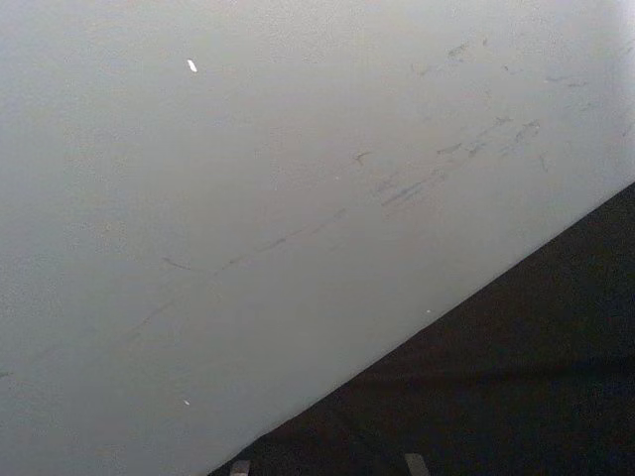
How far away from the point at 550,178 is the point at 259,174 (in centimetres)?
35.6

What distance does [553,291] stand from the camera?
38.2cm

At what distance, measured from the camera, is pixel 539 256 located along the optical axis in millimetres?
443

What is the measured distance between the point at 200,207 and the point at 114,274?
0.09 m

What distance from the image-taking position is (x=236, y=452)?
382mm

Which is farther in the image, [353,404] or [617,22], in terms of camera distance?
[617,22]

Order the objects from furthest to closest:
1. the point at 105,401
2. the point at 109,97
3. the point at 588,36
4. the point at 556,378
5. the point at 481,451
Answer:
the point at 588,36 → the point at 105,401 → the point at 109,97 → the point at 556,378 → the point at 481,451

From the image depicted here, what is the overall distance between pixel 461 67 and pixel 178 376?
0.42 m

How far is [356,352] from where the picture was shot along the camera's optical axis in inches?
16.24

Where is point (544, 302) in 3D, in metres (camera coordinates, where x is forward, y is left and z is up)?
(0.371, -0.215, -0.068)

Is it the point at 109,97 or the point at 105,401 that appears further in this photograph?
the point at 105,401

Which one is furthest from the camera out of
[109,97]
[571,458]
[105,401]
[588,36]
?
[588,36]

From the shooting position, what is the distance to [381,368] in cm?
39.2

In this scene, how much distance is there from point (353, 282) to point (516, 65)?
30.9cm

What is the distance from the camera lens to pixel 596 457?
0.23 m

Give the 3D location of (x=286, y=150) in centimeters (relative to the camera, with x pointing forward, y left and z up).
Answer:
(36.7, 3.1, 7.7)

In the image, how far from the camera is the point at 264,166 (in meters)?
0.36

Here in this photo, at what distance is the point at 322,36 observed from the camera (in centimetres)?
36.6

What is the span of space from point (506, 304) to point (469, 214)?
0.11 metres

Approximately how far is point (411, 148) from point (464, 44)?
0.13 meters

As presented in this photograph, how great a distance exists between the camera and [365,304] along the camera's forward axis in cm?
41.0

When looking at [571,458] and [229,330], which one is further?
[229,330]

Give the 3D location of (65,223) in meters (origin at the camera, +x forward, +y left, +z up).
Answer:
(0.316, 0.206, 0.007)
